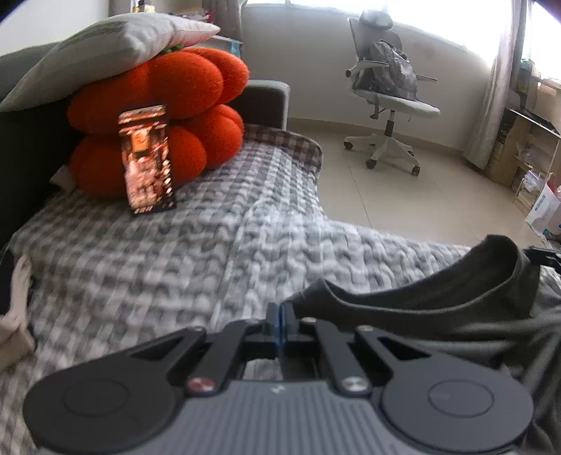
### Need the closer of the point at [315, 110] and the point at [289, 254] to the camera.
point at [289, 254]

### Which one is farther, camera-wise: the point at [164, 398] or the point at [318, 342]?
point at [318, 342]

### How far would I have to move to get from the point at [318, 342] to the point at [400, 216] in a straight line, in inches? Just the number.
47.8

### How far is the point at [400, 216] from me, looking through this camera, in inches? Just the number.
45.1

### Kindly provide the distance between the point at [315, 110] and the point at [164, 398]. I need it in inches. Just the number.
90.5

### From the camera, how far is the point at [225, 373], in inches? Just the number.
2.5

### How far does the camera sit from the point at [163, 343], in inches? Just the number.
3.0

